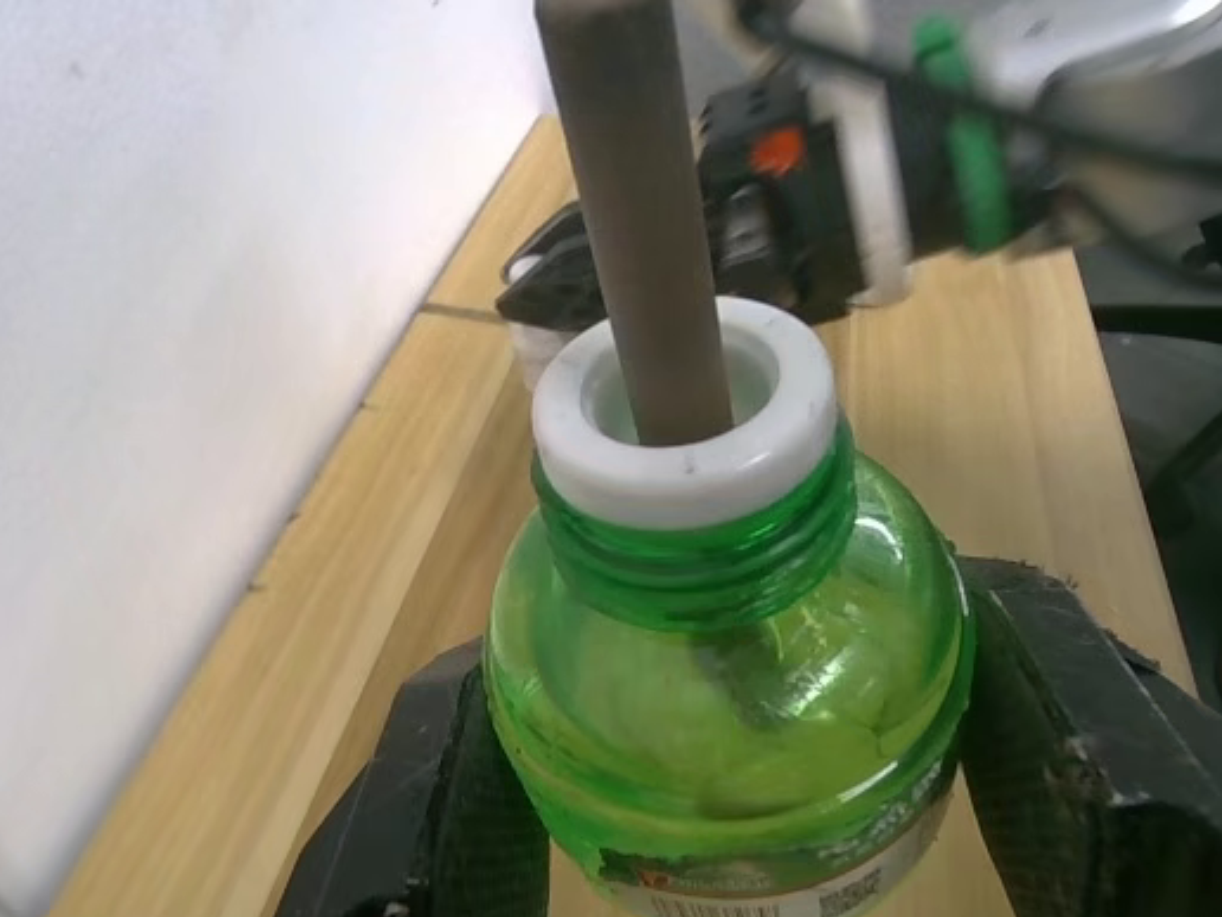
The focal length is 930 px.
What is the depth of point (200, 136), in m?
0.246
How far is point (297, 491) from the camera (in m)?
0.319
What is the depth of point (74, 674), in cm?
23.2
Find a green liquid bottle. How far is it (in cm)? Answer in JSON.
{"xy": [728, 735], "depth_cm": 7.1}
